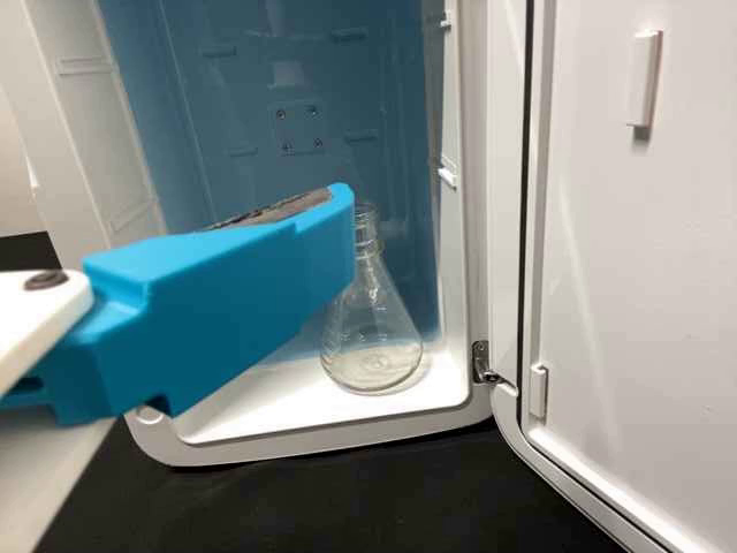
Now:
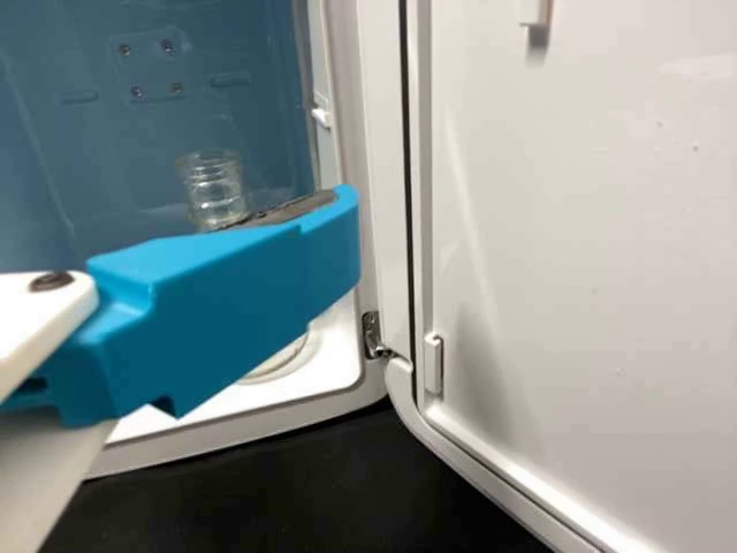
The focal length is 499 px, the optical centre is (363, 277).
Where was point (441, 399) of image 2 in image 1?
[544, 423]
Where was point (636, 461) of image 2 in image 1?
[725, 487]
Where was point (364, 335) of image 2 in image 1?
[473, 361]
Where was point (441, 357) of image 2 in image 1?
[546, 385]
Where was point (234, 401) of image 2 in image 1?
[358, 409]
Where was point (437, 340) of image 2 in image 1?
[542, 370]
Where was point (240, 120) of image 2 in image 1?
[367, 168]
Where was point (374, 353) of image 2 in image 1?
[483, 377]
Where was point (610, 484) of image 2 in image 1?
[702, 507]
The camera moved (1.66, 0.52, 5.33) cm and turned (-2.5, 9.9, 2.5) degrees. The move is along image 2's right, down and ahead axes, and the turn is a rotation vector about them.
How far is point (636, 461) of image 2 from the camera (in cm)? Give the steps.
In image 1: (725, 487)
Lens distortion: small
Corrected for the turn = (725, 487) rotated by (2.5, -9.9, -2.5) degrees = (610, 430)
Shift in y = 430 − 461 = -31 px
Pixels from centre = 430 − 277 = 153 px
Depth = (focal length × move down − pixels from centre × move ahead) ÷ shift = (499 × 0.52 − 153 × 5.33) ÷ (-31) = (259.48 − 815.49) ÷ (-31) = -556.01 ÷ (-31) = 17.9 cm
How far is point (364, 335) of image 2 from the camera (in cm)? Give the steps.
In image 1: (473, 361)
Lens distortion: small
Corrected for the turn = (473, 361) rotated by (2.5, -9.9, -2.5) degrees = (388, 334)
Shift in x = 388 − 364 = 24 px
Pixels from centre = 388 − 363 = 25 px
Depth = (focal length × move right − pixels from centre × move ahead) ÷ shift = (499 × 1.66 − 25 × 5.33) ÷ 24 = (828.34 − 133.25) ÷ 24 = 695.09 ÷ 24 = 29.0 cm
